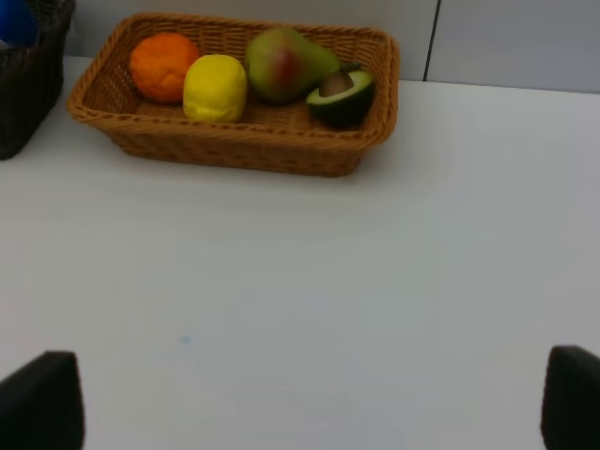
the surface at (451, 300) depth (from camera) ... 46.9 cm
depth order the surface at (325, 224) vs the surface at (377, 332) - farther ... the surface at (325, 224)
farther item, the surface at (256, 115) vs the surface at (283, 252) ... the surface at (256, 115)
d(the surface at (451, 300), the surface at (377, 332)) ... 6.9 cm
